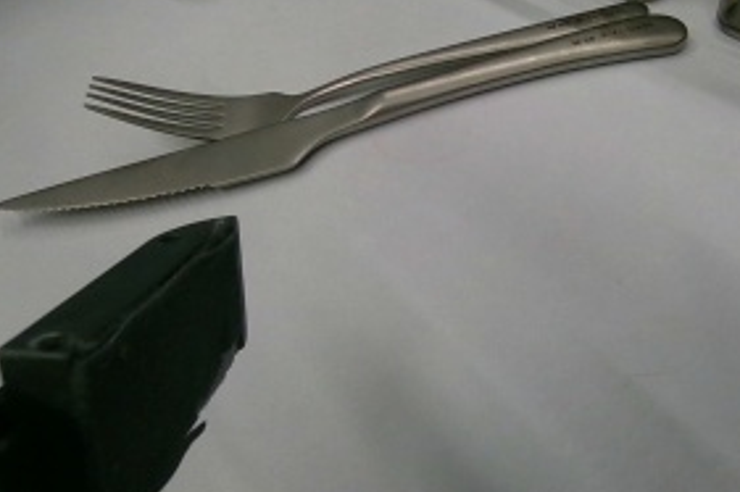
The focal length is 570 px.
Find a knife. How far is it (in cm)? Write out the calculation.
Pixel: (264, 151)
Edge pixels: (63, 210), (684, 27)
Size in the image = √((684 − 63)² + (210 − 27)²) = 647 px
Actual size ≈ 20.8 cm
Distance from the camera = focal length × actual size / size in the image = 570 × 20.8 / 647 = 18.3 cm
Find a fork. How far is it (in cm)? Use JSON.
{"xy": [188, 114], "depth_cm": 20.0}
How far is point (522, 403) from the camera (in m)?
0.124
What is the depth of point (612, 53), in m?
0.189
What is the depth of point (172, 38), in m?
0.244
